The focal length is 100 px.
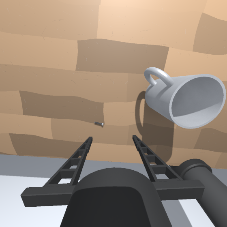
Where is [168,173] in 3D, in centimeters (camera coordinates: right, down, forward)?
(5.0, 5.4, 8.7)

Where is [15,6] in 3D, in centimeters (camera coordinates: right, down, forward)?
(-17.2, -18.8, 17.0)

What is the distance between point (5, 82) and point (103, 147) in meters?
0.27

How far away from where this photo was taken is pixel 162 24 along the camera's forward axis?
0.589 feet

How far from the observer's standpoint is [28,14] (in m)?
0.17

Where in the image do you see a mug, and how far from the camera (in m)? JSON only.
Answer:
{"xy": [187, 100], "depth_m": 0.182}

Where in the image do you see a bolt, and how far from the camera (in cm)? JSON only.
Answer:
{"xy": [98, 123], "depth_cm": 23.4}

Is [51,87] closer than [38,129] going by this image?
Yes

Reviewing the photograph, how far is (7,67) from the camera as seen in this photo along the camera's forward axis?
0.20m

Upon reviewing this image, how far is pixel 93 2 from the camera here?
0.17 meters

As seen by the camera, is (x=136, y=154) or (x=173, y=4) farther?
(x=136, y=154)

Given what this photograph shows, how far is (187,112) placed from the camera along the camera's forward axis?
0.17m

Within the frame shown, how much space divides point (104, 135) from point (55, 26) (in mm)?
244

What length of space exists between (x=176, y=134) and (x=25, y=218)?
0.65 metres

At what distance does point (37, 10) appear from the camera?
6.77 inches

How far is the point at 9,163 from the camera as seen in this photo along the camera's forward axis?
615mm

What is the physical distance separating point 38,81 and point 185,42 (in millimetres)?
312

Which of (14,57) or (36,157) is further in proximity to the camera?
(36,157)

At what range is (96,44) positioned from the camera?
0.618 ft
